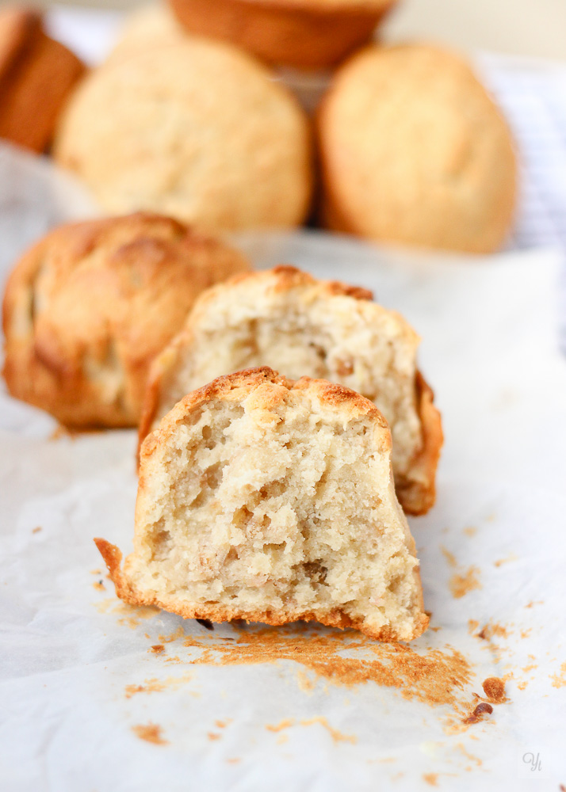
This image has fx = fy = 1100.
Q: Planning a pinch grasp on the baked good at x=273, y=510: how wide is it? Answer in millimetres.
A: Probably around 56 mm.
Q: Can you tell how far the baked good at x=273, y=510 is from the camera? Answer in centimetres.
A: Around 21.2 cm.
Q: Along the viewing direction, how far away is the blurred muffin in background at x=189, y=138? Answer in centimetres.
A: That's 34.0 cm.
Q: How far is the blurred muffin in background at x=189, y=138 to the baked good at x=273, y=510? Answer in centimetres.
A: Close to 16.5 cm.
